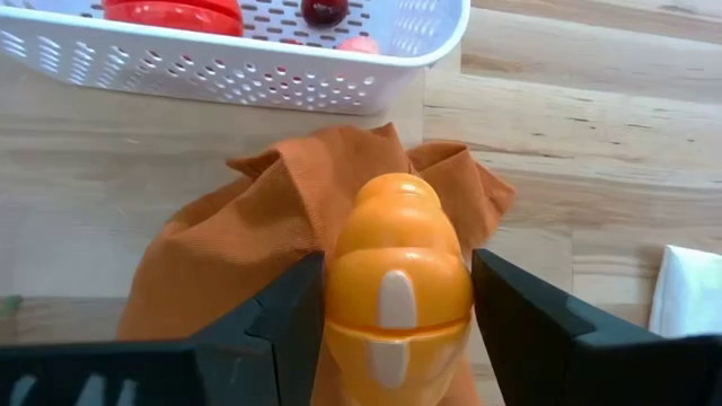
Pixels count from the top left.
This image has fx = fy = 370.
| end effector tip to the orange toy distance | 2.2 cm |
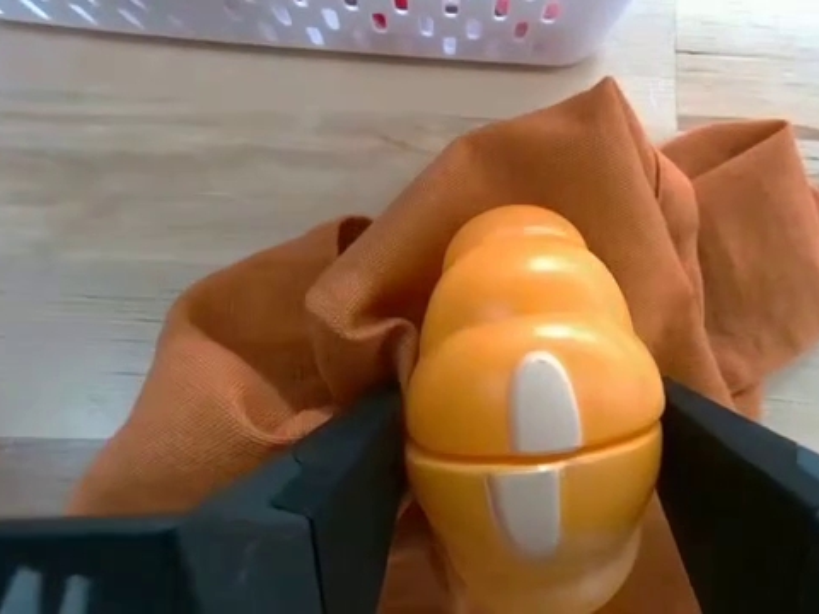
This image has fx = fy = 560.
| end effector tip to the orange toy fruit distance | 3.2 cm |
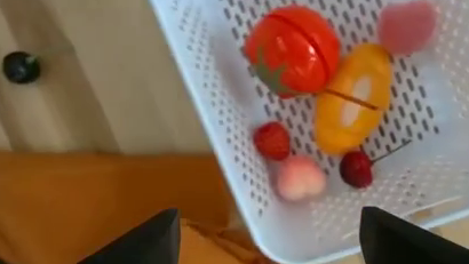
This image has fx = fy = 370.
| end effector tip to the strawberry distance | 14.1 cm |
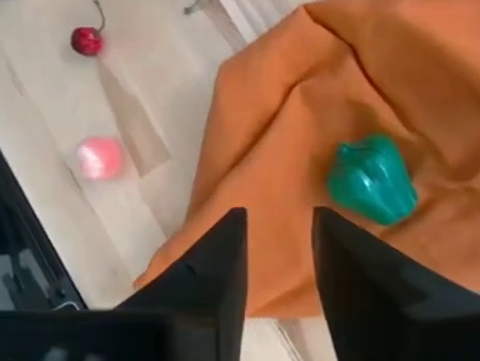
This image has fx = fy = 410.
| end effector tip to the green pepper distance | 14.4 cm |
